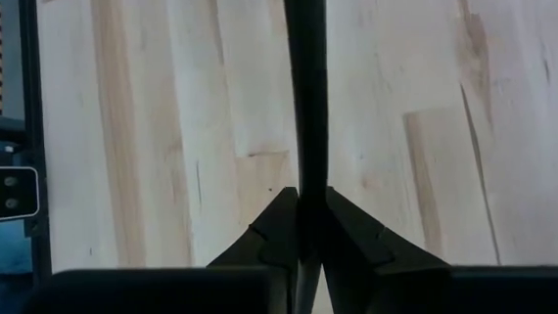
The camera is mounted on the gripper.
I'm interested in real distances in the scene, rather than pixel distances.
Q1. Measure the straight-line distance from the point at x=477, y=270 to the point at x=478, y=105.
A1. 22.6 centimetres

Q2. What distance is the point at x=478, y=105 from the camera at?
A2. 22.1 centimetres

Q3. Depth estimate for the point at x=437, y=54, please.
A3. 23.0 centimetres

Q4. Is the point at x=477, y=270 in excess of 4.9 centimetres from the lens? Write 1 for yes and 0 for no.
A4. 0

Q5. Let me know whether the point at x=97, y=97 is farther from the camera than 70 centimetres. Write 1 for yes and 0 for no.
A5. 0

Q6. I'd like the distance from the camera to the point at x=404, y=217.
A6. 22.7 centimetres

